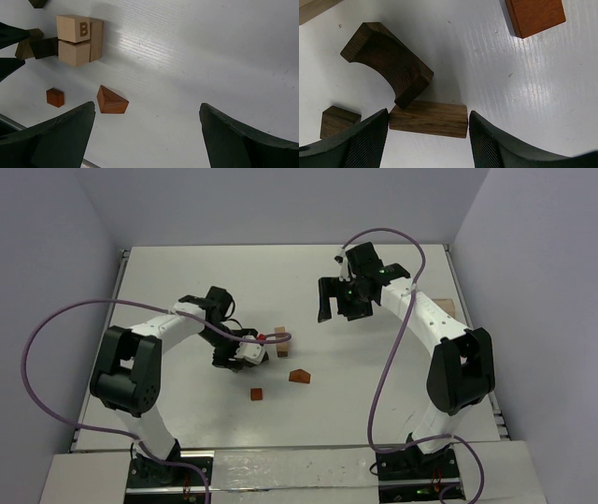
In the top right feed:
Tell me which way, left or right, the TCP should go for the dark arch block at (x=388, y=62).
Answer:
left
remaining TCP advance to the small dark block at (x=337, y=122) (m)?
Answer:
0.006
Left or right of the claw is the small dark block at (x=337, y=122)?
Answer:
left
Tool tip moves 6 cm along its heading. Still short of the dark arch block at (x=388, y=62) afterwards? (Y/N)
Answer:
N
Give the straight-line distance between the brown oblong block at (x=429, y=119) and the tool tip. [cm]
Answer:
0.6
